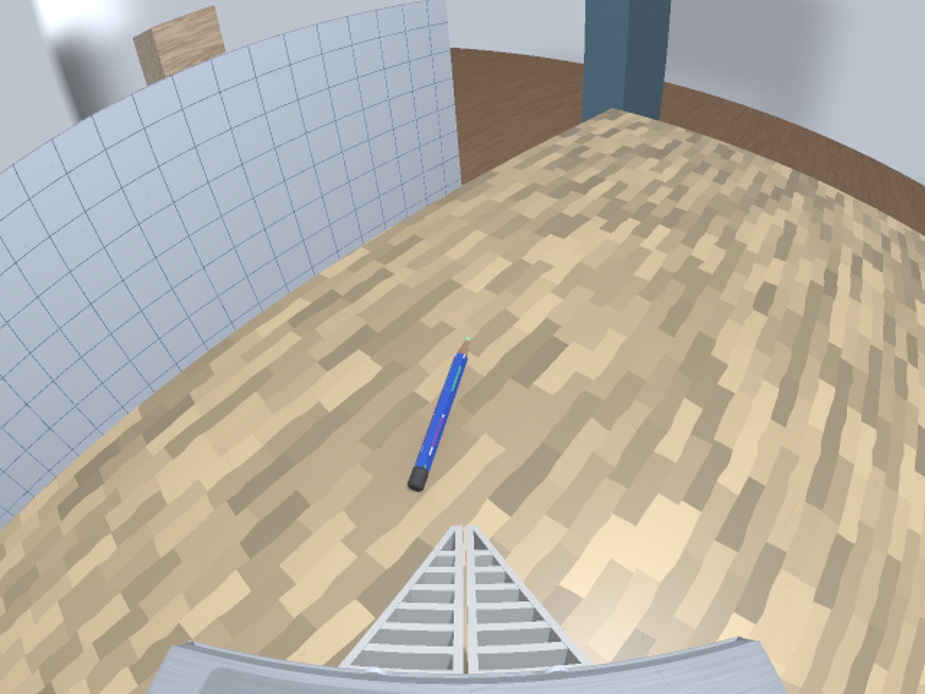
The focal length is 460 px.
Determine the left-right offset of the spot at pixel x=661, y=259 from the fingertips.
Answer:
The left-right offset of the spot at pixel x=661, y=259 with respect to the end effector is 15.9 cm right.
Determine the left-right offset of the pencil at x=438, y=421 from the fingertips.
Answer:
The left-right offset of the pencil at x=438, y=421 with respect to the end effector is 1.3 cm left.
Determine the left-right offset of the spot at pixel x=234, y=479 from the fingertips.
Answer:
The left-right offset of the spot at pixel x=234, y=479 with respect to the end effector is 13.0 cm left.
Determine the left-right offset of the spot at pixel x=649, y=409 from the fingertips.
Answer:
The left-right offset of the spot at pixel x=649, y=409 with respect to the end effector is 10.6 cm right.
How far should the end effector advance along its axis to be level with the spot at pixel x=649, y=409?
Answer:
The spot at pixel x=649, y=409 lies ahead of the gripper tips, along the gripper axis, by 11.6 cm.
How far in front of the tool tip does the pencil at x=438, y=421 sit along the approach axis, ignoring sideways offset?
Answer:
Measured along the approach axis, the fingertips are short of the pencil at x=438, y=421 by 11.2 cm.
